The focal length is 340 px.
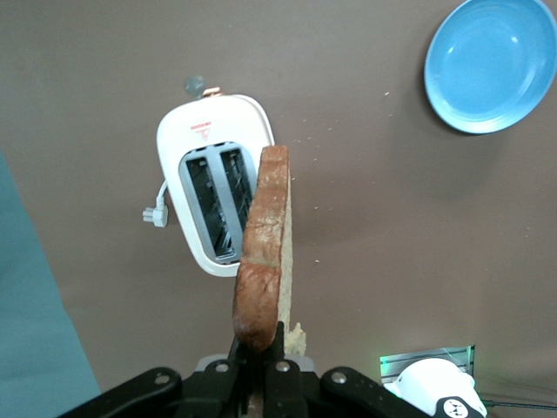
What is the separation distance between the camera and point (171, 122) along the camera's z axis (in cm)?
37.6

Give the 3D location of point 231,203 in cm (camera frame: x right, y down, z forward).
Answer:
(-6.1, -1.1, 41.1)

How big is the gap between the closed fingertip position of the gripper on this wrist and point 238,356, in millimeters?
38

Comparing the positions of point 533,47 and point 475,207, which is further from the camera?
point 475,207

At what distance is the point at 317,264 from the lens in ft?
2.024

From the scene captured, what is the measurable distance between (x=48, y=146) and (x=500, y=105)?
2.381ft

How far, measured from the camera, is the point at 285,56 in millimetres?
508

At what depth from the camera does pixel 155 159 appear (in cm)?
54.7

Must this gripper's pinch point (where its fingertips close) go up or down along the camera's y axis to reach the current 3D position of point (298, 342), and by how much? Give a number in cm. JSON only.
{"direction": "down", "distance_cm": 2.4}

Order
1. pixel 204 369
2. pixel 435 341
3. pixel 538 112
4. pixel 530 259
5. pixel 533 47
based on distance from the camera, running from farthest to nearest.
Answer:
1. pixel 435 341
2. pixel 530 259
3. pixel 538 112
4. pixel 533 47
5. pixel 204 369

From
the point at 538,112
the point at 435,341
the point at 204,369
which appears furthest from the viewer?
the point at 435,341

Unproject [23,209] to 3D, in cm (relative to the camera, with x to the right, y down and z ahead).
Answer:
(-43.4, -0.5, 56.3)

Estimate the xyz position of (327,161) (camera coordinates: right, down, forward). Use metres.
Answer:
(0.076, -0.085, 0.559)

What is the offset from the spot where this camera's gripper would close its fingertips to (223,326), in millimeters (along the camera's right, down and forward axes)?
(-102, 159, 485)

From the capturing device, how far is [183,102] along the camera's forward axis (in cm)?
52.2

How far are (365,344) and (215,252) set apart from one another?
0.412m

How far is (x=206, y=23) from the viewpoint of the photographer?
19.32 inches

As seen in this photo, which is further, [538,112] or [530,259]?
[530,259]

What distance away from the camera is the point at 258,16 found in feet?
1.609

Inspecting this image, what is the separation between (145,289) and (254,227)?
0.549 meters

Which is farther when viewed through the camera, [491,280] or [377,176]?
[491,280]

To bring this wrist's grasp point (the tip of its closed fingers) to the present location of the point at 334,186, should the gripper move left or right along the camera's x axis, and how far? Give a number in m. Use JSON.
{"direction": "right", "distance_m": 0.100}

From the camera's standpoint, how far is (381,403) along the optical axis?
0.096m

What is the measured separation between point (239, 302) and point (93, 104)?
1.708 ft

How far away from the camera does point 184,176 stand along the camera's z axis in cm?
39.8

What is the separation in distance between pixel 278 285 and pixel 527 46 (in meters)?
0.599

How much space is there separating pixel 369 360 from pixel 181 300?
397 millimetres
